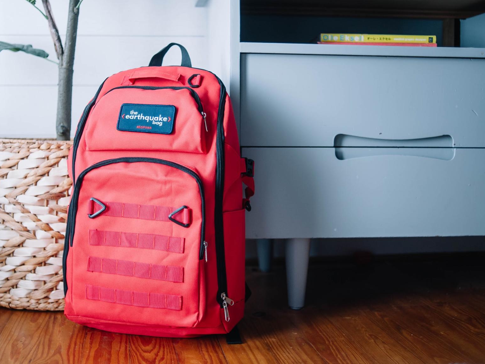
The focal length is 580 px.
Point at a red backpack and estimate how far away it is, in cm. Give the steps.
Position in the image: (156, 204)
Opposite edges: (151, 333), (164, 48)
Size in the image = √((164 - 151)² + (333 - 48)²) = 285 px
Physical size ≈ 50.5 cm
Depth = focal length × physical size / size in the image = 580 × 50.5 / 285 = 102.8 cm
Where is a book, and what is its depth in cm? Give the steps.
Position in the image: (375, 38)
Opposite edges: (319, 38), (436, 39)
Size in the image = √((436 - 319)² + (39 - 38)²) = 117 px
Physical size ≈ 24.3 cm
Depth = focal length × physical size / size in the image = 580 × 24.3 / 117 = 120.5 cm
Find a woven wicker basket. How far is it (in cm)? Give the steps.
Position in the image: (17, 220)
Opposite edges: (15, 140), (19, 307)
Size in the image = √((19 - 15)² + (307 - 140)²) = 167 px
Physical size ≈ 32.7 cm
Depth = focal length × physical size / size in the image = 580 × 32.7 / 167 = 113.6 cm
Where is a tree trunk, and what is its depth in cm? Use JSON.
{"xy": [68, 50], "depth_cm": 121.8}
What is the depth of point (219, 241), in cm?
102.3
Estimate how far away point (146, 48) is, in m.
1.462
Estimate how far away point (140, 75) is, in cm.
110.9
